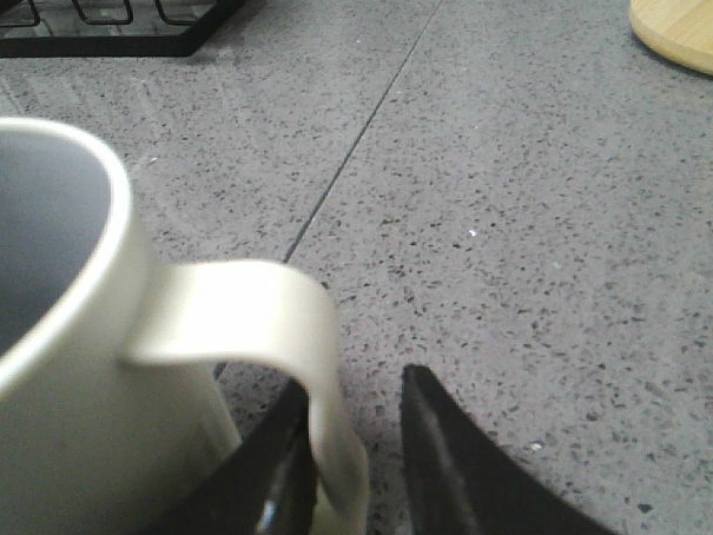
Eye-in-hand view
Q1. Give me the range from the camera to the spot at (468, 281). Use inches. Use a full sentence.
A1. The image puts the spot at (468, 281) at a depth of 7.6 in.

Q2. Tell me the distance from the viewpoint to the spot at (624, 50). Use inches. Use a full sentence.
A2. The depth of the spot at (624, 50) is 11.6 in.

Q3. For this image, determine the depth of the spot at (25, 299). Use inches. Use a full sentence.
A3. The estimated depth of the spot at (25, 299) from the camera is 4.7 in.

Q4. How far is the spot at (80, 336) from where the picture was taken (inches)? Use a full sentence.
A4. The spot at (80, 336) lies at roughly 2.6 in from the camera.

